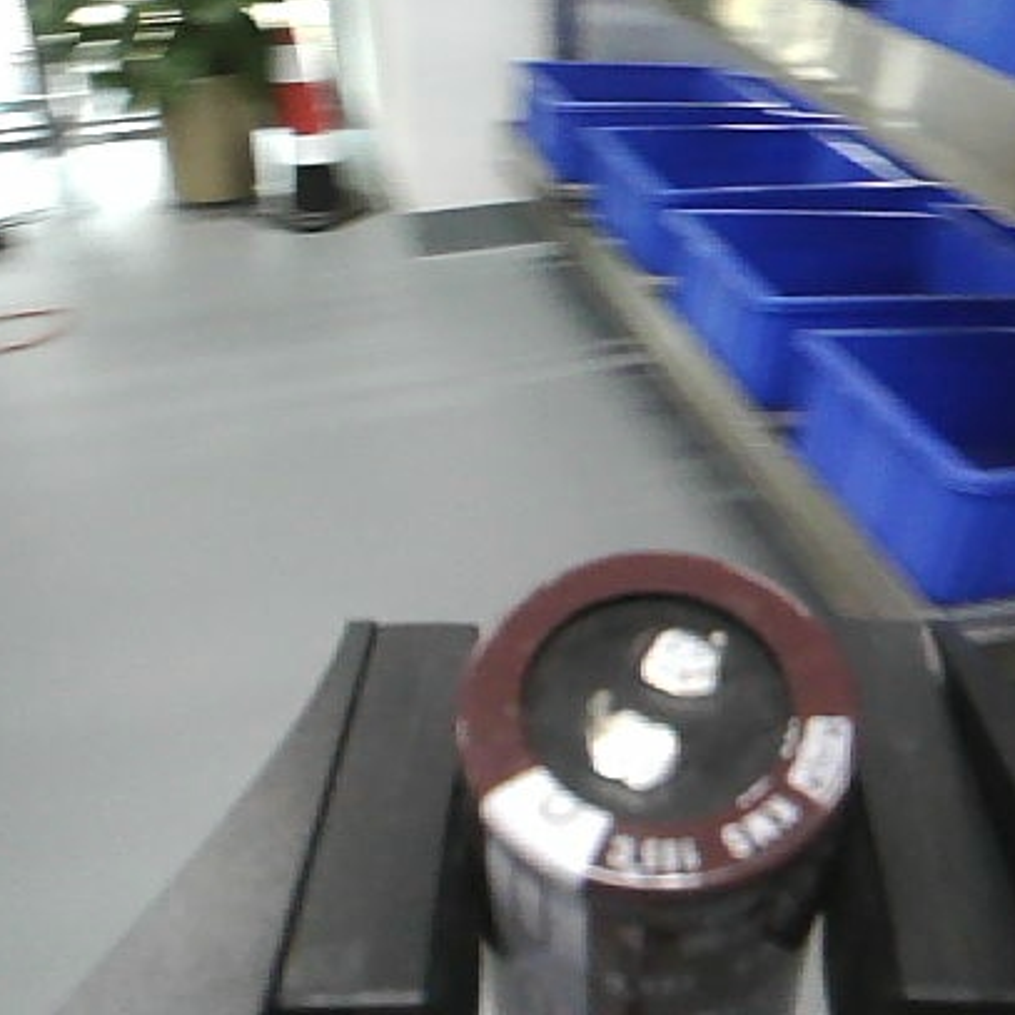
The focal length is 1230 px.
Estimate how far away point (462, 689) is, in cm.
10.2
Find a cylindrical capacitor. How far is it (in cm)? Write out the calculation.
Position in the image: (657, 729)
Edges: (470, 784), (849, 784)
Span in pixels = 849 − 470 = 379 px
True span ≈ 2.9 cm
Depth = focal length × true span ÷ span in pixels = 1230 × 2.9 ÷ 379 = 9.4 cm
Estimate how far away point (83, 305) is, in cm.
268.3
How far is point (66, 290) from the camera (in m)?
2.763
